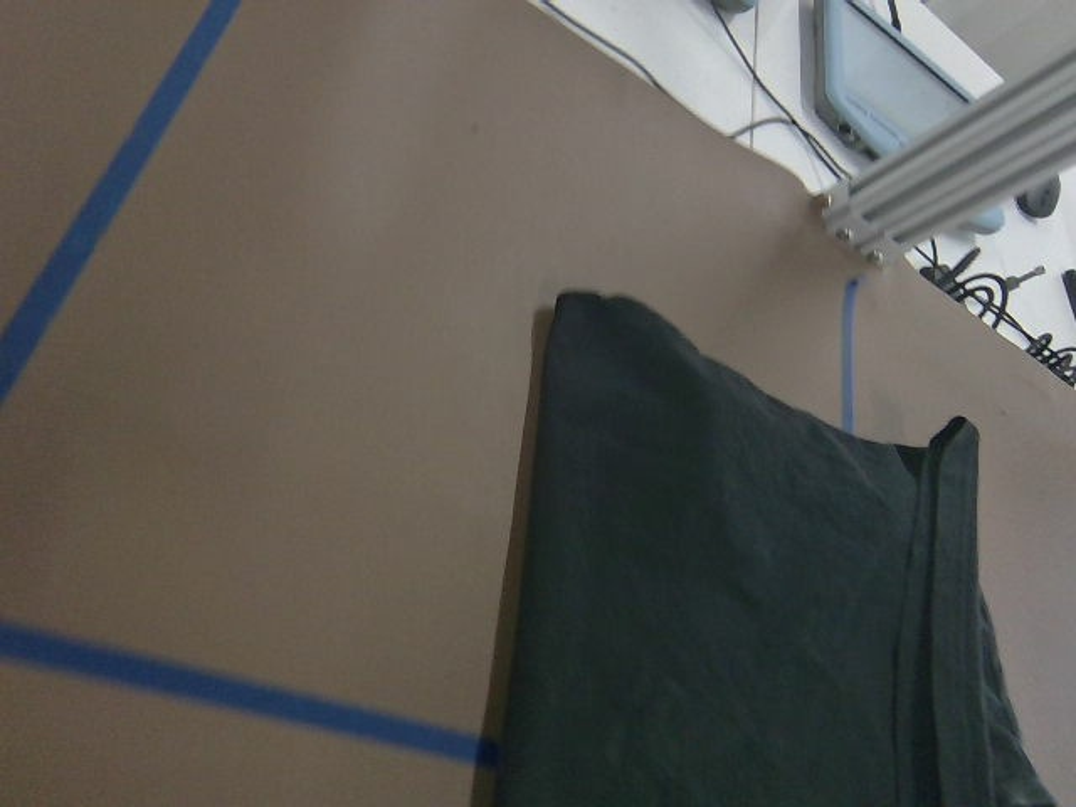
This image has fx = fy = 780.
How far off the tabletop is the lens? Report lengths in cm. 27.2 centimeters
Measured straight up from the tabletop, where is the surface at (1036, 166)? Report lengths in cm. 12.1 centimeters
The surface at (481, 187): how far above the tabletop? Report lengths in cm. 0.0 centimeters
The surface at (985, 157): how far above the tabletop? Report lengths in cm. 10.5 centimeters
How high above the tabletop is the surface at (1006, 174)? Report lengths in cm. 10.6 centimeters
